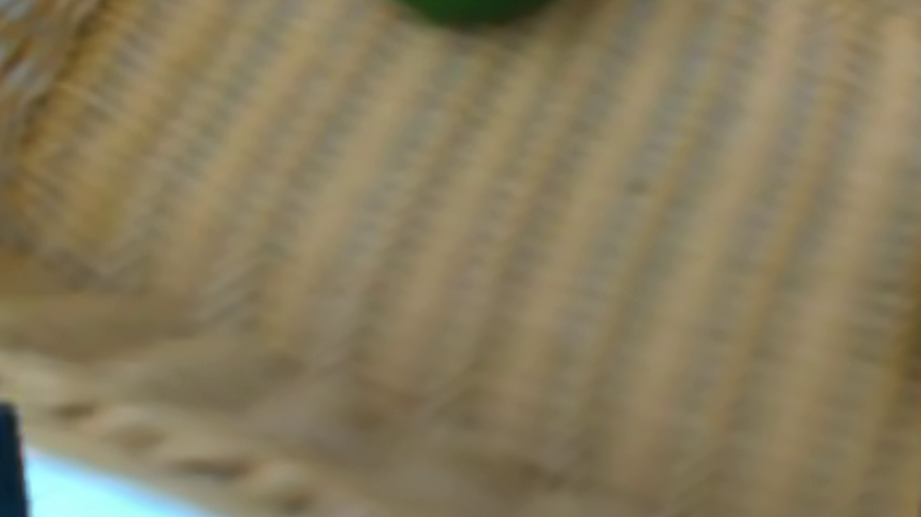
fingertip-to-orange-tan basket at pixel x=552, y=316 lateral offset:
Right: 2 cm
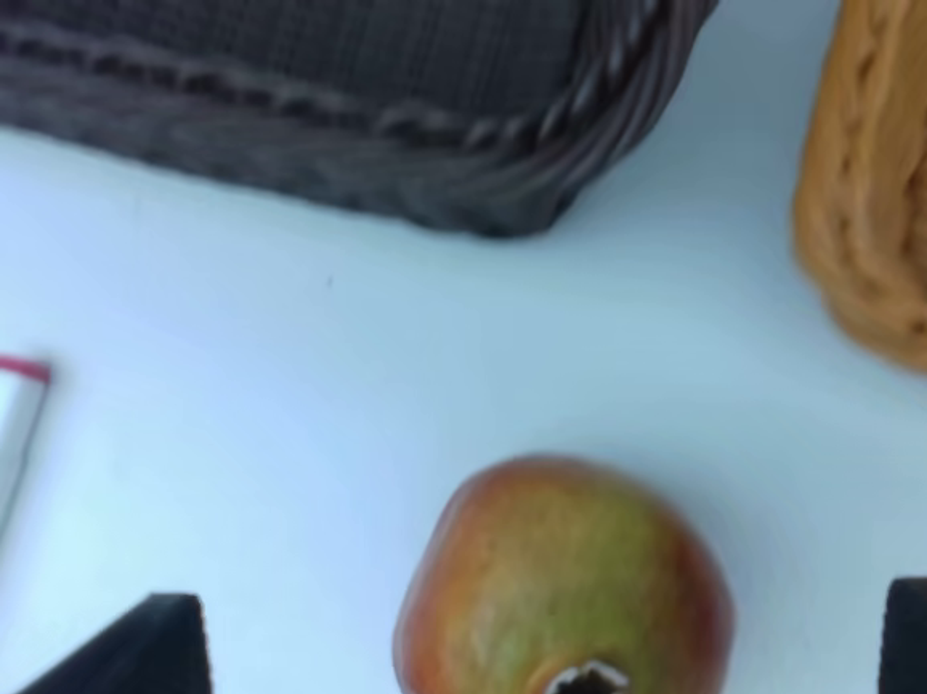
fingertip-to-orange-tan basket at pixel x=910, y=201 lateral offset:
Right: 10 cm
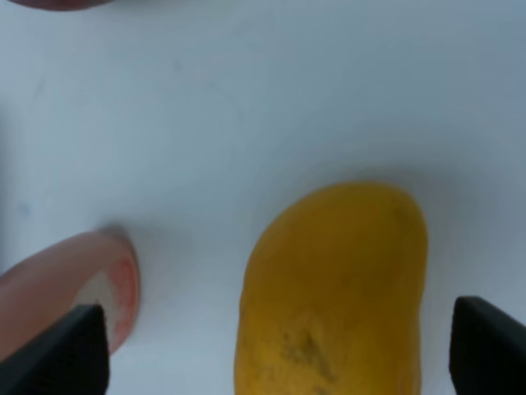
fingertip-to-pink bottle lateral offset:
Left: 7 cm
